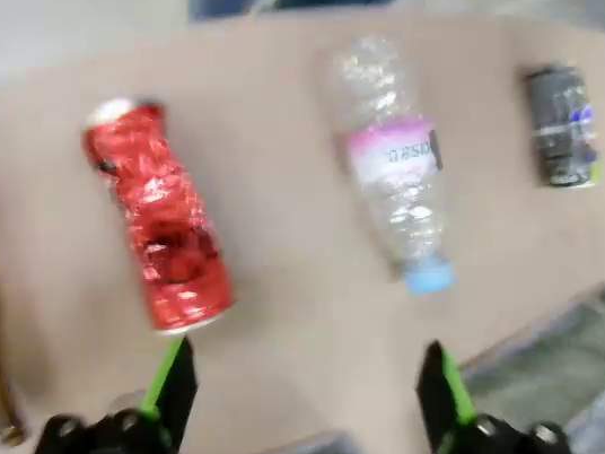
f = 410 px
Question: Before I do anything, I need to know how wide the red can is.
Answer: 4.1 centimetres

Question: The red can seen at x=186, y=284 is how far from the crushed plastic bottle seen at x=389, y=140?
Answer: 14.2 centimetres

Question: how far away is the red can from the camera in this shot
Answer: 21.2 centimetres

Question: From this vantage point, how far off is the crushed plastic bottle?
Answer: 23.0 centimetres

